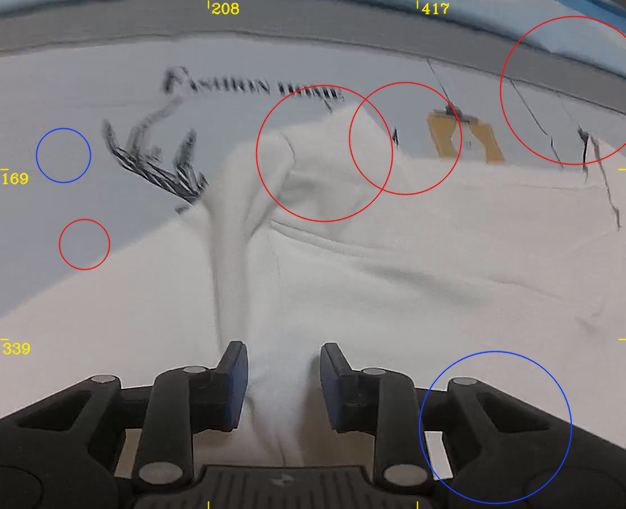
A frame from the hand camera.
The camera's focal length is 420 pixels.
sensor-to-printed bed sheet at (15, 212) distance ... 19.2 centimetres
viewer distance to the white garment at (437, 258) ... 19.9 centimetres
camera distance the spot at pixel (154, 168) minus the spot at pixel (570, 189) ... -6.1 centimetres
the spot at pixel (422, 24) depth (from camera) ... 37.2 centimetres
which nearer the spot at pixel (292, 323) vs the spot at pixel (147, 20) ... the spot at pixel (292, 323)
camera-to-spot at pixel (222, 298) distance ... 18.2 centimetres
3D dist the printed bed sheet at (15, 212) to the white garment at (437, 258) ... 23.1 centimetres
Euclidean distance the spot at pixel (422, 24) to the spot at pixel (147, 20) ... 27.0 centimetres
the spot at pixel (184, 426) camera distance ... 7.4 centimetres
